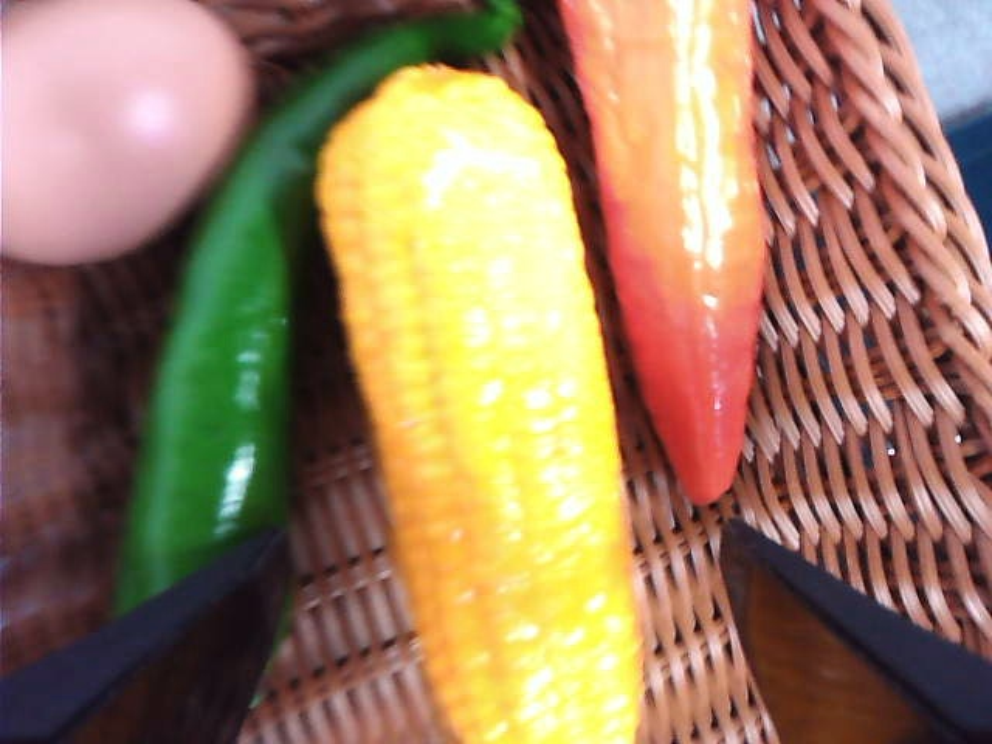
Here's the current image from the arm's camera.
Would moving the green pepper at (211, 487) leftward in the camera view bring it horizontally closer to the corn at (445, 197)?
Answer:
No.
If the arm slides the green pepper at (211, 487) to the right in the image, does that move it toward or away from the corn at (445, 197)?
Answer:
Toward.
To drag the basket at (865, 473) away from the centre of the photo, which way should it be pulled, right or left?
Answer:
Right.
